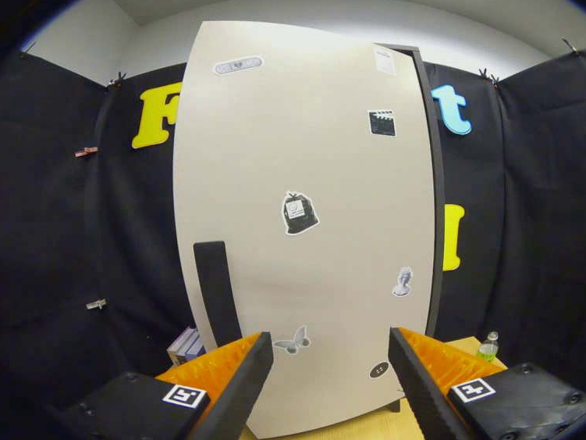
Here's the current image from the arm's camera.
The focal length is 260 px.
[INFO] direct distance pixel x=534, y=166–the green label at x=487, y=352: 32.9 in
[INFO] straight-line distance pixel x=515, y=220 to pixel x=513, y=105: 24.4 in
[INFO] pixel x=147, y=337 distance to camera: 32.2 in
[INFO] the green label at x=487, y=352 depth from viewpoint: 17.0 in
[INFO] distance camera to pixel x=506, y=152: 31.9 in
[INFO] depth reading for pixel x=534, y=166: 26.0 in
